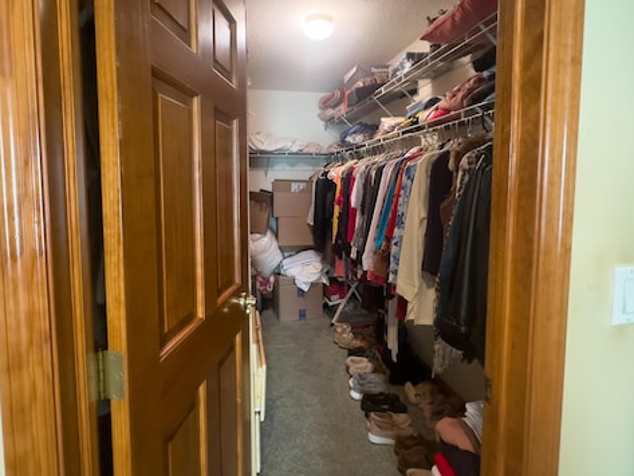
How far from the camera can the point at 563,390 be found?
25.8 inches

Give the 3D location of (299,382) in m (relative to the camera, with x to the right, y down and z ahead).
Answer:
(-0.12, 0.97, 2.40)

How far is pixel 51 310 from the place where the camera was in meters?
0.50

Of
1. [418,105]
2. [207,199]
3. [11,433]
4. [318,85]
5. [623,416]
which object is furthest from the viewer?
[318,85]

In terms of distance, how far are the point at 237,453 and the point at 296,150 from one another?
2.78 m

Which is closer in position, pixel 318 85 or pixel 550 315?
pixel 550 315

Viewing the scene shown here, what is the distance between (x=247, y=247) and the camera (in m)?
1.31

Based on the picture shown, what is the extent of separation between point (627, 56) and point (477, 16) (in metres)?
0.97

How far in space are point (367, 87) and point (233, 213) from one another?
196 cm

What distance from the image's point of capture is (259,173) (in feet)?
12.2

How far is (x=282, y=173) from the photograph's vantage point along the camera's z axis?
377 cm

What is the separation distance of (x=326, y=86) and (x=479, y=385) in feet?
9.88

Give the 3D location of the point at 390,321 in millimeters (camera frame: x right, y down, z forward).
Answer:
(510, 558, 2418)

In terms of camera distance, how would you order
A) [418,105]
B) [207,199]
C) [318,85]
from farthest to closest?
1. [318,85]
2. [418,105]
3. [207,199]

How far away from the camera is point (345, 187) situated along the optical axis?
8.38 feet

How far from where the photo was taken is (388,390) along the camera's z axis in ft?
7.60

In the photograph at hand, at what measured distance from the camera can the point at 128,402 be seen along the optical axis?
627 mm

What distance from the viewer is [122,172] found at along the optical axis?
0.57 meters

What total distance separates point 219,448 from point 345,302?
93.9 inches

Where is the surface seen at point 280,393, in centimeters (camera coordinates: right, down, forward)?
(-24, 99, 228)

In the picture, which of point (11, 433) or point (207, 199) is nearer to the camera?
point (11, 433)

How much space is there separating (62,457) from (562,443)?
0.86 meters

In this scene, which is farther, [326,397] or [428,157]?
[326,397]
